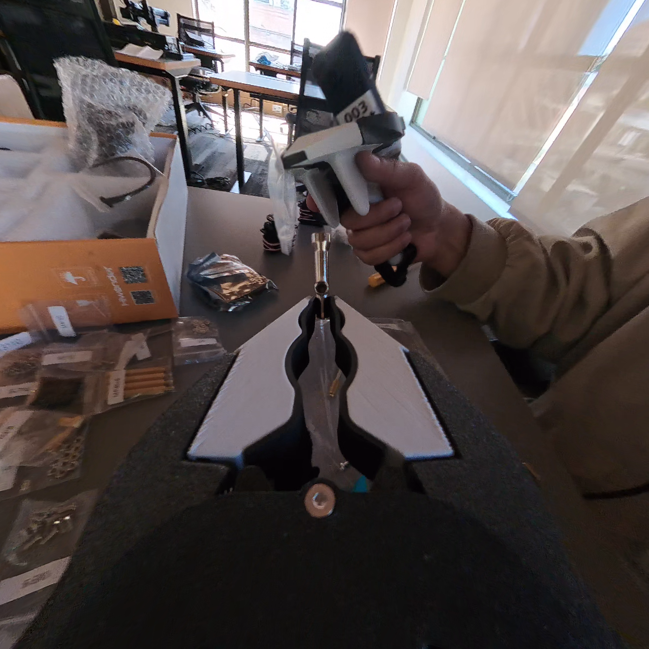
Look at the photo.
How far apart, point to point, are the orange box @ <88, 277> and the grey table @ <224, 217>? Use a full sentence.
=> The real-world distance between the orange box @ <88, 277> and the grey table @ <224, 217> is approximately 10.4 inches.
From the camera, how far is the beige sleeve @ <526, 281>? Use a full sentence.
=> The camera depth at the beige sleeve @ <526, 281> is 12.5 inches.
How far away does the orange box @ <88, 277> sit from the point where this was shot? Use a full sentence.
=> The camera's distance to the orange box @ <88, 277> comes out to 8.6 inches.
